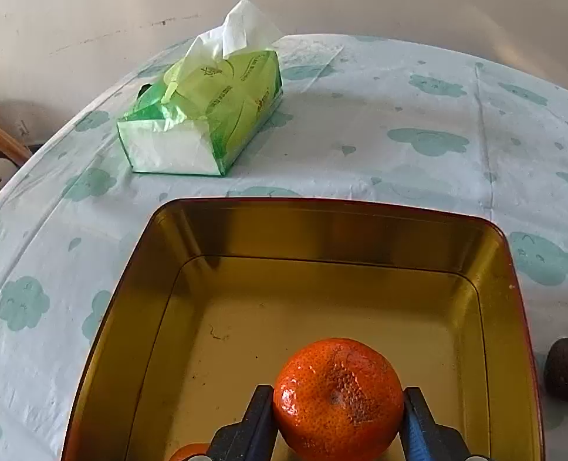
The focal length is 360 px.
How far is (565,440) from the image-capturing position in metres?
0.12

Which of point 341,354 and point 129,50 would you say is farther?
point 129,50

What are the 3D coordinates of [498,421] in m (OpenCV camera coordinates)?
(0.094, 0.082, 0.121)

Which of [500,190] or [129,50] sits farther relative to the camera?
[129,50]

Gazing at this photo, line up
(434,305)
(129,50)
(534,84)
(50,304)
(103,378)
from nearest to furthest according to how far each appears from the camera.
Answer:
(103,378)
(434,305)
(50,304)
(534,84)
(129,50)

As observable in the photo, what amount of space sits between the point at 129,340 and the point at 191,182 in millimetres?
145

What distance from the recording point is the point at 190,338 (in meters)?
0.18

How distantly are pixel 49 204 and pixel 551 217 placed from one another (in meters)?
0.43

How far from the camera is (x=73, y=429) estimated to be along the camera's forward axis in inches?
4.29

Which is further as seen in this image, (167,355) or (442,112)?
(442,112)

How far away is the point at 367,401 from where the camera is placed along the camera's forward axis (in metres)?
0.09

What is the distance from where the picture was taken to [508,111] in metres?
0.32

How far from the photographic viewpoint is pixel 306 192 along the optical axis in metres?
0.25

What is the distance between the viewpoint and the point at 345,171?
0.858 feet

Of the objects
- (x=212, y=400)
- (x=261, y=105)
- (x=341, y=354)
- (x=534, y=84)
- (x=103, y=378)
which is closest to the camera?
(x=341, y=354)

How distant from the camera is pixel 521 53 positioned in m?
0.64

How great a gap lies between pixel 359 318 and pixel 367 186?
0.10 m

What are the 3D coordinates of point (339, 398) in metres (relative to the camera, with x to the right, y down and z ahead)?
(0.015, 0.048, 0.094)

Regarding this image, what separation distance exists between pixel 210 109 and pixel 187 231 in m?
0.10

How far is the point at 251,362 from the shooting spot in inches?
6.68

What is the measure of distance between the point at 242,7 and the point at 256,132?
0.374ft

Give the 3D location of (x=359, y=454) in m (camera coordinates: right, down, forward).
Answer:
(0.021, 0.066, 0.090)

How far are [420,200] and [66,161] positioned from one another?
354mm
